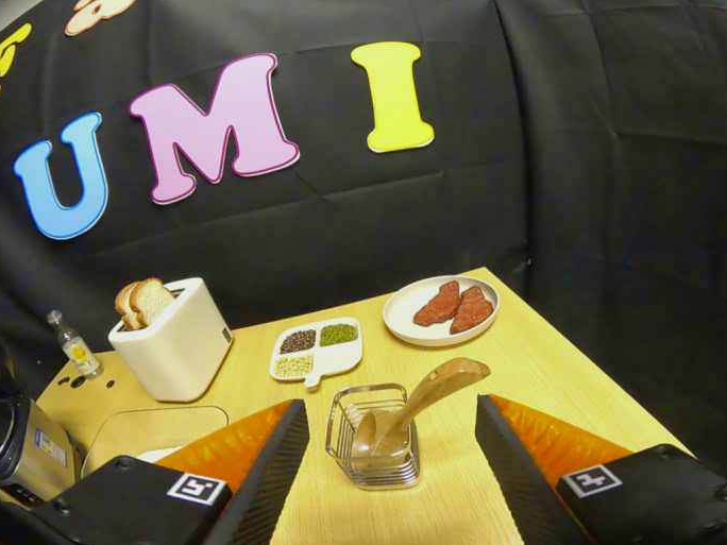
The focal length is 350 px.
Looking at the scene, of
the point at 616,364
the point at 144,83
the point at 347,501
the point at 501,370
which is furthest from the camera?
the point at 616,364

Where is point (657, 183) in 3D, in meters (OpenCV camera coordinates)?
(0.669, -0.222, 0.539)

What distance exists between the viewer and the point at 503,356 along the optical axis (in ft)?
1.479

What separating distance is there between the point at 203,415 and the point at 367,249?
549 millimetres

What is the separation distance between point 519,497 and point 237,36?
90.8 cm

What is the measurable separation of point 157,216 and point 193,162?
0.161 metres

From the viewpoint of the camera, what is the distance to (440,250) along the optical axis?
0.863 m

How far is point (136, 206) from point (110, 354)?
0.445 m

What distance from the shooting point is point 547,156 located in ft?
2.546

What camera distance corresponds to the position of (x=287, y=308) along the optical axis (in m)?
0.811

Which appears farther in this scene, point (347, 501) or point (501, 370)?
point (501, 370)

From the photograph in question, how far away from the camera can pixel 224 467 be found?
8.4 cm

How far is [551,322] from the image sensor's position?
0.926m

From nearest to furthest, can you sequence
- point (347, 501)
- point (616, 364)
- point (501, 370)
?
point (347, 501), point (501, 370), point (616, 364)

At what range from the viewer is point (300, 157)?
70.5cm

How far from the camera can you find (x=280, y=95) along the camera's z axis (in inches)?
25.38

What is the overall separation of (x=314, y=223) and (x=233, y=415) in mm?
493

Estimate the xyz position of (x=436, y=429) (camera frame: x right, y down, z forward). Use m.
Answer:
(0.082, 0.212, 0.358)

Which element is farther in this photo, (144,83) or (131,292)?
(144,83)

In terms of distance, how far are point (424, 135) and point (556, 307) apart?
2.219ft

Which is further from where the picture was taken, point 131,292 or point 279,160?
point 279,160

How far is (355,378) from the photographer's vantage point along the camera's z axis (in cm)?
48.5

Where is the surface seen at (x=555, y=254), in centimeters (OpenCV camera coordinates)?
(54.1, -5.2, 85.8)
